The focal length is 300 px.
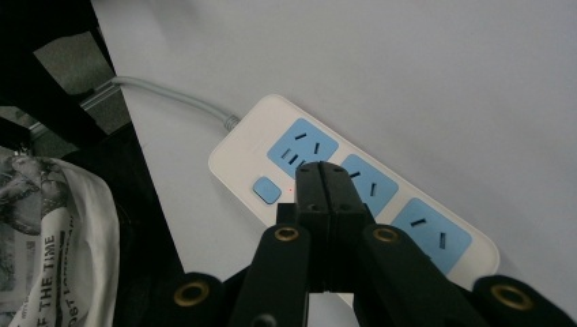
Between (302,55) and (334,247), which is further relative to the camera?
(302,55)

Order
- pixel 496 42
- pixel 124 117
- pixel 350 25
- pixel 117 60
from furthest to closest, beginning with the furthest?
pixel 124 117 → pixel 117 60 → pixel 350 25 → pixel 496 42

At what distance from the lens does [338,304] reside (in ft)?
0.573

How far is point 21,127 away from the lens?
4.864 feet

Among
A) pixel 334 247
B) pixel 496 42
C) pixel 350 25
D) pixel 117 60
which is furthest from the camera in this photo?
pixel 117 60

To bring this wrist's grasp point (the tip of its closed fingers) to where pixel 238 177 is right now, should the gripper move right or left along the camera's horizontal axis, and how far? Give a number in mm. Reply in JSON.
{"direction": "left", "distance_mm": 40}

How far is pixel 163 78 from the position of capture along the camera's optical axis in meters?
0.283

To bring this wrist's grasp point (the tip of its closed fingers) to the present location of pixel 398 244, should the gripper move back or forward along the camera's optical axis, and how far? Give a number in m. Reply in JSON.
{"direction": "back", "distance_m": 0.048}

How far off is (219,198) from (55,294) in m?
0.198

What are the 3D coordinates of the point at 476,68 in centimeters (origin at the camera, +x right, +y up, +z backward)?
(13.0, 6.5, -20.2)

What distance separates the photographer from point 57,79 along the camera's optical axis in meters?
1.623

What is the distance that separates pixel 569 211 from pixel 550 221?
0.011 metres

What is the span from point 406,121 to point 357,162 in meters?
0.059

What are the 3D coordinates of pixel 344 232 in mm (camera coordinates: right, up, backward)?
(14, -17, -71)

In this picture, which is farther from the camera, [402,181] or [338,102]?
[338,102]

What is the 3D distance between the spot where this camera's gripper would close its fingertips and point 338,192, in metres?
0.033

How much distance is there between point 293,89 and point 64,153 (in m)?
1.650

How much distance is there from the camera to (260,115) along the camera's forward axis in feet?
0.662

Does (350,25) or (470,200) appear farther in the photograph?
(350,25)

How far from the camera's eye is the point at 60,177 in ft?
1.099

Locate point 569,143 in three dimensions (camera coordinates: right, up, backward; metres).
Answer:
(0.163, 0.011, -0.171)

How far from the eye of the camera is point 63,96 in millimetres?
500

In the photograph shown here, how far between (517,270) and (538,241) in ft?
0.064

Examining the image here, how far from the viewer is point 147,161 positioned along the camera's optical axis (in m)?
0.251

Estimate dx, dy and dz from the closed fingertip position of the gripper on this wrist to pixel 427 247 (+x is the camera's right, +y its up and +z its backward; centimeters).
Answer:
(6.1, -3.5, -3.4)

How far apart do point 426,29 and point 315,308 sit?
0.215m

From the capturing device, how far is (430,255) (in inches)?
5.69
